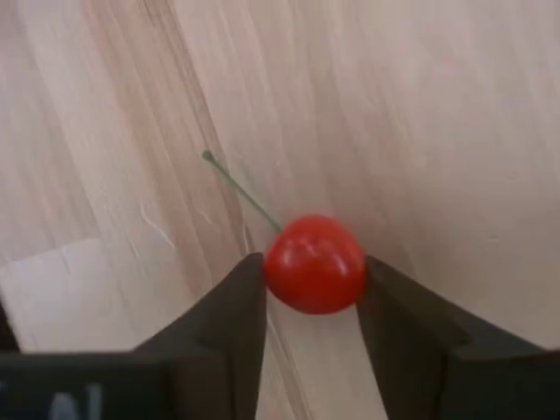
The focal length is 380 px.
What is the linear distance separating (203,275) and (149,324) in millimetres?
24

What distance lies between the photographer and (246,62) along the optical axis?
10.0cm

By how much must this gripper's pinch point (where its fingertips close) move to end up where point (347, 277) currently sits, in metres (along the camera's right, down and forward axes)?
(0.005, -0.002, -0.020)

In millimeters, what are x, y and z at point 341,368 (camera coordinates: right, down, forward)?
(18, 45, 108)

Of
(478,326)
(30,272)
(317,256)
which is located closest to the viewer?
(478,326)

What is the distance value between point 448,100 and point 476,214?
2.9 cm

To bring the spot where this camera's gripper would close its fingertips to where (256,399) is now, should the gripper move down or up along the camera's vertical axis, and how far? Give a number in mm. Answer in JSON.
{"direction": "down", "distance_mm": 24}

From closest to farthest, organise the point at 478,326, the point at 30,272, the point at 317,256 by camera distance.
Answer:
the point at 478,326, the point at 317,256, the point at 30,272

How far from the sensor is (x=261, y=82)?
10.0 cm

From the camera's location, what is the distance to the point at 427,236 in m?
0.099

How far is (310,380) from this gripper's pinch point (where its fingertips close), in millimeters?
32

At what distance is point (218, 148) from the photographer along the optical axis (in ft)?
0.342

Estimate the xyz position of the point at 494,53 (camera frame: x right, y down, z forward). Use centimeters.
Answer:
(5.1, -3.8, 9.0)

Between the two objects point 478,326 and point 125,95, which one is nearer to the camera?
point 478,326

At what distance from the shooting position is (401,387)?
7.8cm

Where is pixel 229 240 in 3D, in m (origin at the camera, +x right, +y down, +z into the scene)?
(-0.014, 0.009, 0.108)

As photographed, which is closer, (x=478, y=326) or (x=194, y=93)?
(x=478, y=326)

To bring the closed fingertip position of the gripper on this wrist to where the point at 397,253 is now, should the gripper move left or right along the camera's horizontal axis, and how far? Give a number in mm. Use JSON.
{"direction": "right", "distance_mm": 20}

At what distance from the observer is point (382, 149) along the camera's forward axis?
9.7 centimetres

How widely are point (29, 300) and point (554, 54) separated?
0.164 meters

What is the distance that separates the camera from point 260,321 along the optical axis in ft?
0.275

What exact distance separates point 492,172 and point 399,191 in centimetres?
2.3

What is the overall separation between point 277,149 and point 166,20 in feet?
0.151

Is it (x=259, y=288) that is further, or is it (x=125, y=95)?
(x=125, y=95)

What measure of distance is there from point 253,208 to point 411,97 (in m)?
0.050

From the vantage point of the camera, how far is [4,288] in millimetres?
124

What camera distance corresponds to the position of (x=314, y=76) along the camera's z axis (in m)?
0.097
